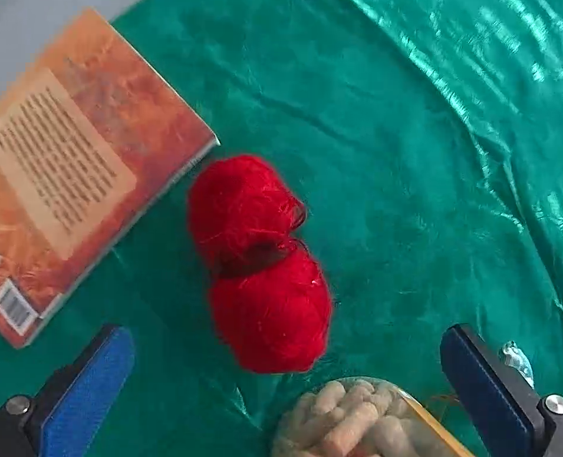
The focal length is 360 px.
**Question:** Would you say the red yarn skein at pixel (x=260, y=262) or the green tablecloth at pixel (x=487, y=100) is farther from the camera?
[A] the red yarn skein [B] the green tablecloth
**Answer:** B

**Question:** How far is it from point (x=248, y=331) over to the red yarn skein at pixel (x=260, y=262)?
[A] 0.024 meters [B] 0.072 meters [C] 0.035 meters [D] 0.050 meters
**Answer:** C

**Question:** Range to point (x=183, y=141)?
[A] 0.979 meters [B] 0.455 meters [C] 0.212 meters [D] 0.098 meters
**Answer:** C

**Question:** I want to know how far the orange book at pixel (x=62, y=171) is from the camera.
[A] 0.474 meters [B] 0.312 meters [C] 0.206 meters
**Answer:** C

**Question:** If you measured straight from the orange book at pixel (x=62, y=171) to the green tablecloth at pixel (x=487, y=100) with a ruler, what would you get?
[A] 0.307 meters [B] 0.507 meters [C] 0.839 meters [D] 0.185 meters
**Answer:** A

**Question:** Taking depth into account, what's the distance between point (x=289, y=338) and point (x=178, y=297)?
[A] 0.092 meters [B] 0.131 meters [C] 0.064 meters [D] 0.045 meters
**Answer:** A

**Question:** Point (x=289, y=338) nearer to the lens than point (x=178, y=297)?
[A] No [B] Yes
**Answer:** B

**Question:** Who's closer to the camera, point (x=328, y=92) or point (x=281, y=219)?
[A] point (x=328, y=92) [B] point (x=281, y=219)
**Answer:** B

